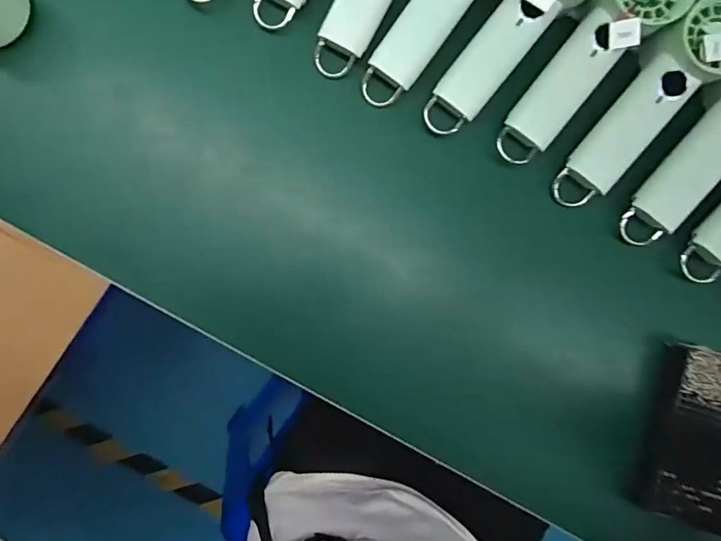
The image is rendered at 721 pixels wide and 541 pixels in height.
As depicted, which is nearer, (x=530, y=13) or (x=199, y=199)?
(x=530, y=13)

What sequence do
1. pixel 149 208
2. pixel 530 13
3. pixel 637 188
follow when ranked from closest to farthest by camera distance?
pixel 530 13 → pixel 637 188 → pixel 149 208

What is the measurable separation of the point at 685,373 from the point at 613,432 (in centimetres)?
7.9

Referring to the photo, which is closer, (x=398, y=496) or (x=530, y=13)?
(x=530, y=13)

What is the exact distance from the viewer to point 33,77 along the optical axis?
1.262 feet

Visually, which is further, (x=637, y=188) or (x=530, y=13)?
(x=637, y=188)

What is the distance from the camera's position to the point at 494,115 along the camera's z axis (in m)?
0.399

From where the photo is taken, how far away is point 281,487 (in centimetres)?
52.7

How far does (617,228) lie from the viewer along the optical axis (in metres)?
0.422

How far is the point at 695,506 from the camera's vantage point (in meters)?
0.423

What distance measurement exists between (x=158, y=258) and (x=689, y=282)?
50.9cm

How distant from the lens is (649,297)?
1.431ft

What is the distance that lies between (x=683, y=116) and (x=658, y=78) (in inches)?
1.70

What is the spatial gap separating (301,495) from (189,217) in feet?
1.044

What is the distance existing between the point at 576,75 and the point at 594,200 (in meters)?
0.106

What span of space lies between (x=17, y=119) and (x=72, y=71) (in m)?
0.066

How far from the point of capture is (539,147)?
40.1 cm

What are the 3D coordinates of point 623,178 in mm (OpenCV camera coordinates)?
(219, -80, 411)

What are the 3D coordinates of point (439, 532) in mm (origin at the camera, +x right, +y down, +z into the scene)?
(73, 251, 496)

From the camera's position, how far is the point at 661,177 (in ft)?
1.359

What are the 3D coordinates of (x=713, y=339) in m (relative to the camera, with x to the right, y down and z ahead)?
(0.298, 0.056, 0.438)

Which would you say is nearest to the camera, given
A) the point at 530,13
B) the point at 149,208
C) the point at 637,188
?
the point at 530,13

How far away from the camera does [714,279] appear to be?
1.410ft
